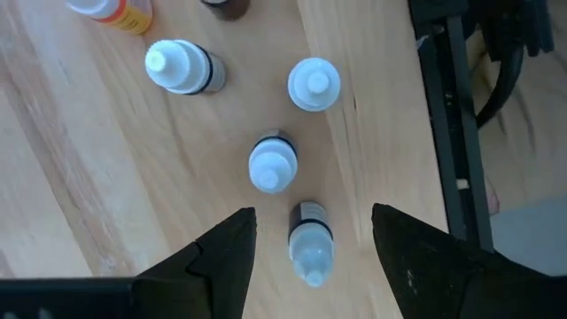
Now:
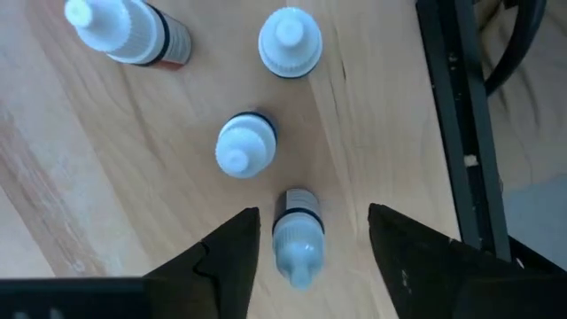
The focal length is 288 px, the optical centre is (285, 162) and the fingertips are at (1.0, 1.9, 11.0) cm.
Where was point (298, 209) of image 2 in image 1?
[311, 219]
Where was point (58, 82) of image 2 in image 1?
[108, 100]
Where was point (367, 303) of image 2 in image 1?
[366, 305]
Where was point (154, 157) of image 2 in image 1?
[186, 168]
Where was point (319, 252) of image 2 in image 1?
[329, 257]
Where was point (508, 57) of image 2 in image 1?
[495, 97]
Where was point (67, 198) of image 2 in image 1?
[107, 201]
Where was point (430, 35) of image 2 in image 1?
[430, 78]
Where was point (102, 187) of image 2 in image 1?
[138, 192]
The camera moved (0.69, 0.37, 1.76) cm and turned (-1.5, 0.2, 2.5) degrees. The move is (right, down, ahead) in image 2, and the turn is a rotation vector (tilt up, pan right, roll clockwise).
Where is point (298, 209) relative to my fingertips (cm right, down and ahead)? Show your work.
In image 1: (311, 219)
Lens distortion: small
With the camera's turn undone = (311, 219) rotated by (1.5, -0.2, -2.5) degrees = (312, 210)
Parallax in x = 312 - 298 = 14 px
Pixels from centre = 312 - 285 = 27 px
Depth = (focal length · move right - pixels from centre · move ahead) / parallax = (288 · 0.69 - 27 · 1.76) / 14 = (198.72 - 47.52) / 14 = 151.2 / 14 = 10.8 cm
Right of the camera = (x - centre x) · depth / focal length = (298 - 285) · 10.8 / 288 = 0.5 cm
Down from the camera = (y - centre y) · depth / focal length = (209 - 162) · 10.8 / 288 = 1.8 cm
Offset = (right, down, depth) - fingertips = (0.5, 1.8, 10.8) - (1.0, 1.9, 11.0) = (-0.5, -0.1, -0.2) cm
Between the fingers? yes
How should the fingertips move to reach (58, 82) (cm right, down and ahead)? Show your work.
In image 1: (108, 100)
Lens distortion: small
With the camera's turn undone = (108, 100) rotated by (1.5, -0.2, -2.5) degrees = (103, 100)
Parallax in x = 103 - 58 = 45 px
Pixels from centre = 103 - 285 = -182 px
Depth = (focal length · move right - pixels from centre · move ahead) / parallax = (288 · 0.69 - (-182) · 1.76) / 45 = (198.72 - (-320.32)) / 45 = 519.04 / 45 = 11.5 cm
Right of the camera = (x - centre x) · depth / focal length = (58 - 285) · 11.5 / 288 = -9.1 cm
Down from the camera = (y - centre y) · depth / focal length = (82 - 162) · 11.5 / 288 = -3.2 cm
Offset = (right, down, depth) - fingertips = (-9.1, -3.2, 11.5) - (1.0, 1.9, 11.0) = (-10.1, -5.1, 0.5) cm
Between the fingers? no
